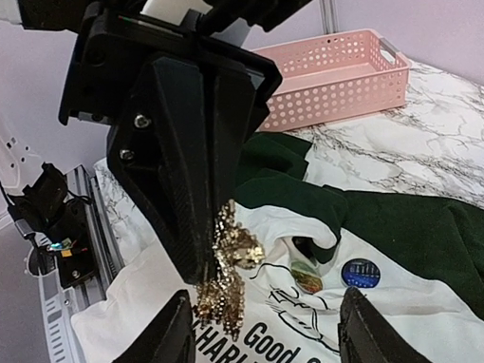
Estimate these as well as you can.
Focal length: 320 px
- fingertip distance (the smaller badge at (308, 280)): 241 mm.
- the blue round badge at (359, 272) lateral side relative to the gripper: Right.
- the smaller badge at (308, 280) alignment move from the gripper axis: Right: 48 mm and down: 177 mm.
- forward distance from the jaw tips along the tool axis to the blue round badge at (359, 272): 169 mm.
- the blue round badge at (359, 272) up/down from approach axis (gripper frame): Down: 182 mm.
